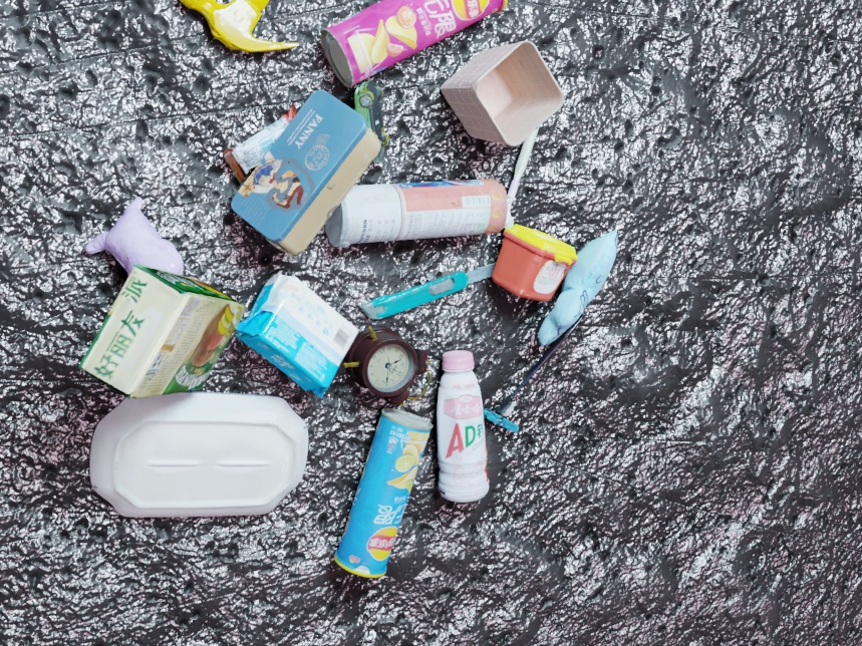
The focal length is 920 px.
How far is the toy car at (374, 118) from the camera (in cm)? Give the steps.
Edges: (365, 81), (376, 162)
Physical span ≈ 9.6 cm
Apparent span = √((376 − 365)² + (162 − 81)²) = 82 px
Distance = focal length × physical span / apparent span = 920 × 9.6 / 82 = 107.7 cm
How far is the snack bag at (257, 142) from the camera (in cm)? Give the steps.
Edges: (225, 160), (296, 112)
Physical span ≈ 9.6 cm
Apparent span = √((296 − 225)² + (160 − 112)²) = 86 px
Distance = focal length × physical span / apparent span = 920 × 9.6 / 86 = 102.7 cm
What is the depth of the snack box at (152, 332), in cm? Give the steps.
Edges: (195, 279), (129, 396)
Physical span ≈ 13.9 cm
Apparent span = √((195 − 129)² + (396 − 279)²) = 134 px
Distance = focal length × physical span / apparent span = 920 × 13.9 / 134 = 95.4 cm
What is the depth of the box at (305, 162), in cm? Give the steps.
Edges: (355, 110), (261, 234)
Physical span ≈ 17.4 cm
Apparent span = √((355 − 261)² + (234 − 110)²) = 156 px
Distance = focal length × physical span / apparent span = 920 × 17.4 / 156 = 102.6 cm
